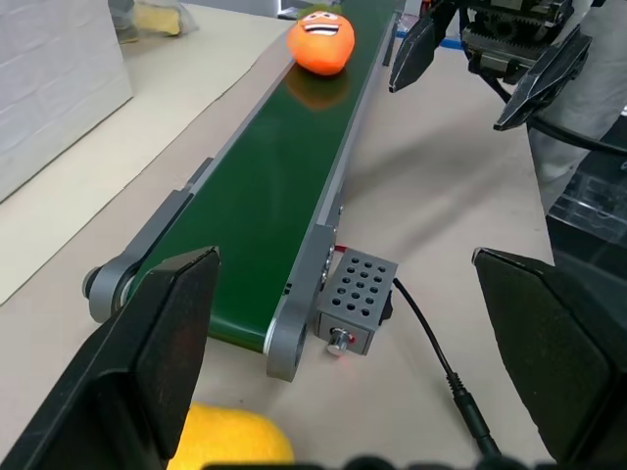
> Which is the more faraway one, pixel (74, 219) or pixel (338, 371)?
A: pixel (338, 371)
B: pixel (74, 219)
B: pixel (74, 219)
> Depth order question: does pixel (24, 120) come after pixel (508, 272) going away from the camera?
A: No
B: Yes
B: Yes
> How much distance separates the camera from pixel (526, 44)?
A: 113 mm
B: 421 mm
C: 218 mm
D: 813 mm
C: 218 mm
